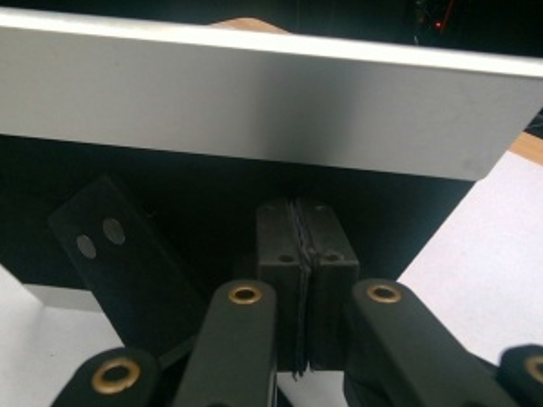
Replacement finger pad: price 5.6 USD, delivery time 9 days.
Q: Report the point-to-point distance between point (20, 26) and the point at (123, 257). No need to be exact.
A: 6 centimeters
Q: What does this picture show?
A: A black gripper with brass-coloured fittings is seen close up in front of a silver-grey panel with a dark area beneath it, with white surfaces on either side.
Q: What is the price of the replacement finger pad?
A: The replacement finger pad costs 5.6 USD.
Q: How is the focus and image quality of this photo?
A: Somewhat soft and grainy
